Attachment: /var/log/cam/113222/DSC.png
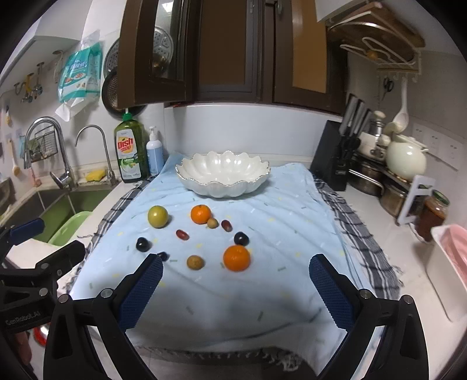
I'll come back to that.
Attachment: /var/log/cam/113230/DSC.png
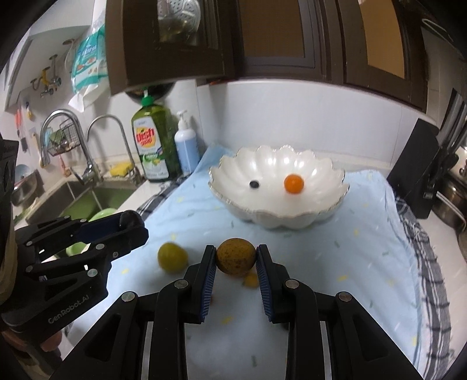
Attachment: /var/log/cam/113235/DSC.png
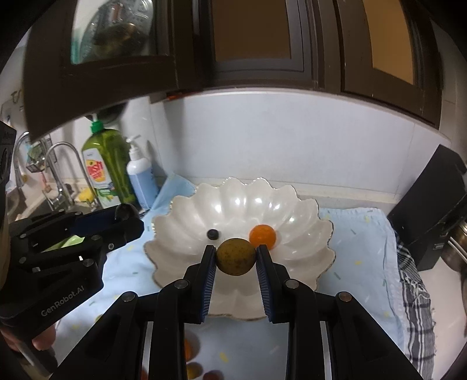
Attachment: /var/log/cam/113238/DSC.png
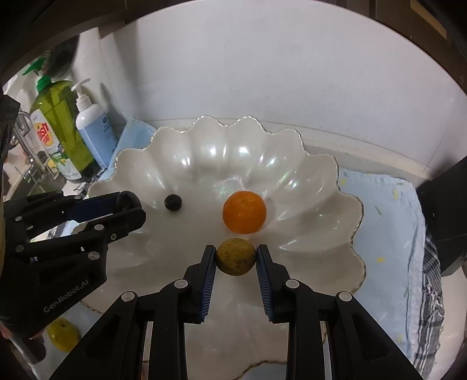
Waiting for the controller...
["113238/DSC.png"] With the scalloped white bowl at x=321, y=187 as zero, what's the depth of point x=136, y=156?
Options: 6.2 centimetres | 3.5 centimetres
3.5 centimetres
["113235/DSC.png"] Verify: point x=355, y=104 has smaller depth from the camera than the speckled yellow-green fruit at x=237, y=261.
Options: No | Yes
No
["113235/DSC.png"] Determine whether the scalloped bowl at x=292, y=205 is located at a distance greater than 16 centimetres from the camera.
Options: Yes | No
Yes
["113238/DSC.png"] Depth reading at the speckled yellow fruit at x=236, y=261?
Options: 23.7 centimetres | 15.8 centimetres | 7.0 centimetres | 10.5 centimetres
10.5 centimetres
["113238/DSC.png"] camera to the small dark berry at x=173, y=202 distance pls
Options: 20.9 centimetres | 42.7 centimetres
20.9 centimetres
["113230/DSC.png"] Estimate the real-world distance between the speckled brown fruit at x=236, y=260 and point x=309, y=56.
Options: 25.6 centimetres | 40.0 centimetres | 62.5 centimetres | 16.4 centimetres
62.5 centimetres
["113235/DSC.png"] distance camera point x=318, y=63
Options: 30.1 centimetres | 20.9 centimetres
30.1 centimetres
